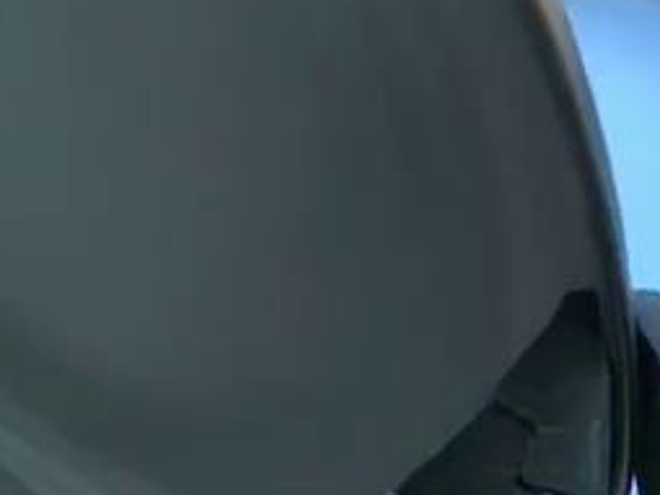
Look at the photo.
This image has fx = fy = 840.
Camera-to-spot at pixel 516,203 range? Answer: Around 107 millimeters.
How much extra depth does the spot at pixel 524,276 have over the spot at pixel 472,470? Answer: Looks like 49 millimeters.
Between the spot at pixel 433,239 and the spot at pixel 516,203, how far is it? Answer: I'd say 17 millimeters.
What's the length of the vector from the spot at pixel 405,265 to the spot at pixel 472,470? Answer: approx 65 millimeters
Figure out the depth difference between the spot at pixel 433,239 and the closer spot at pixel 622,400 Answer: By about 35 millimeters.
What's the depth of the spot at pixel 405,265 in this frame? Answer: Maybe 127 millimeters.
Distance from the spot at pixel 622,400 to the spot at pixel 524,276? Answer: About 29 millimeters apart.
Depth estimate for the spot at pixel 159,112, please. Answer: Maybe 139 millimeters.
